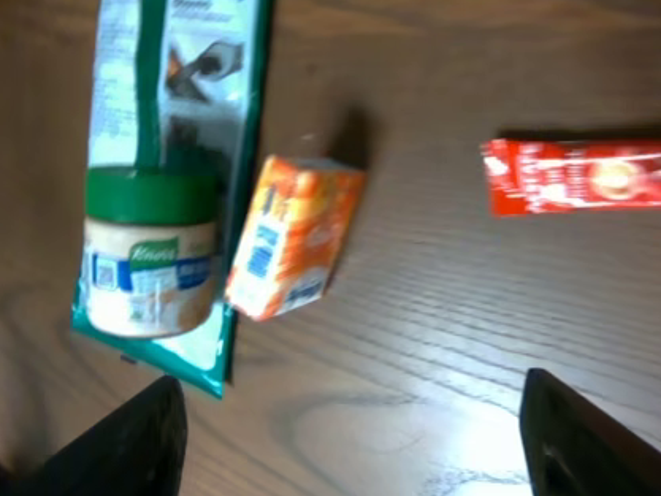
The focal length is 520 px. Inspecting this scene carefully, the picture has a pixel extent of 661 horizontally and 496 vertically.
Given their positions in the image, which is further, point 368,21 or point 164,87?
point 164,87

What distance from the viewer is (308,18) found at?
0.864 feet

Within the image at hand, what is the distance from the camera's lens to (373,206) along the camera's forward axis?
26.0cm

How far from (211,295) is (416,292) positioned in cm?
11.3

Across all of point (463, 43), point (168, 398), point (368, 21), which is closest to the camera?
point (168, 398)

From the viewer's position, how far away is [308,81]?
0.881ft

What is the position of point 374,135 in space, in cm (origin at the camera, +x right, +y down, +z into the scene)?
(2.2, -5.6, 25.4)

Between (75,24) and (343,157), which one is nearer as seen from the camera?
(343,157)

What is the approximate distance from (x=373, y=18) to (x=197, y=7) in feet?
0.34

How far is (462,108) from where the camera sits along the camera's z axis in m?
0.23

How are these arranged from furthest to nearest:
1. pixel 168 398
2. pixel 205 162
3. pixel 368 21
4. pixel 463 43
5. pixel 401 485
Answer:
pixel 205 162 > pixel 401 485 > pixel 368 21 > pixel 463 43 > pixel 168 398

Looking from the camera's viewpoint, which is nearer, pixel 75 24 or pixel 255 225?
pixel 255 225

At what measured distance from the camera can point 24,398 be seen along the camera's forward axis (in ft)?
1.49

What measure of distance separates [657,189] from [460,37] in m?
0.10

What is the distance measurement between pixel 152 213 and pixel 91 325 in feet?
0.57

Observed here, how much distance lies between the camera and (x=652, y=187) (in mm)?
187

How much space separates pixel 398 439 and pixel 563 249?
5.13 inches

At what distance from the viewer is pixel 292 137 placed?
10.94 inches

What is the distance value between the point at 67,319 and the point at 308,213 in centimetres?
27.3

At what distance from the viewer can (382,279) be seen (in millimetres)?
263

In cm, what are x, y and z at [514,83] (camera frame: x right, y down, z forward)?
(8.0, -7.1, 21.7)

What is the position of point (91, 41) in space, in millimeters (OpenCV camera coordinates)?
(-163, -141, 349)

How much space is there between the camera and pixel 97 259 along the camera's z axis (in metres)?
0.26
